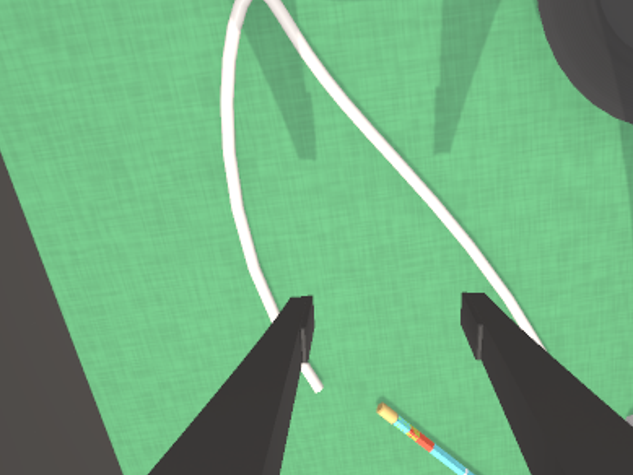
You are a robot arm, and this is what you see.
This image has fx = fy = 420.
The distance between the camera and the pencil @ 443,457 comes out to 28.7 cm.
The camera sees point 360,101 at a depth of 21.6 cm.
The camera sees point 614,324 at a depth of 25.2 cm.
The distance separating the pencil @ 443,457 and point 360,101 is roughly 24.0 cm.
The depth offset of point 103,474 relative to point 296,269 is 99.7 cm.
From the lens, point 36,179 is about 24.5 cm away.
